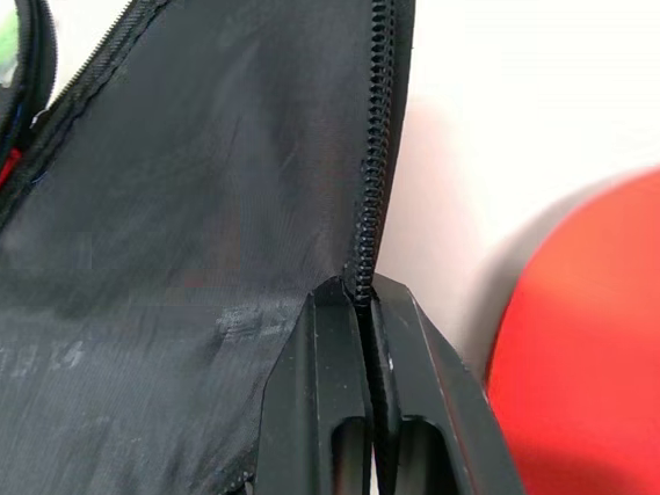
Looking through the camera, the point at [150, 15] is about 174 millimeters away.
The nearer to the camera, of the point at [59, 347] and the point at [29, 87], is the point at [59, 347].
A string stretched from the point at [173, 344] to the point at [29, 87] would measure 120 millimeters.
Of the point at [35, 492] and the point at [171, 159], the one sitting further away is the point at [171, 159].
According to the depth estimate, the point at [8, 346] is 139 millimeters from the camera.
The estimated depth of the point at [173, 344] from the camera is 114 millimeters.
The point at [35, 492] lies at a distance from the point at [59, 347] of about 39 millimeters.
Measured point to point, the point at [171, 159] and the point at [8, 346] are 79 millimeters apart.
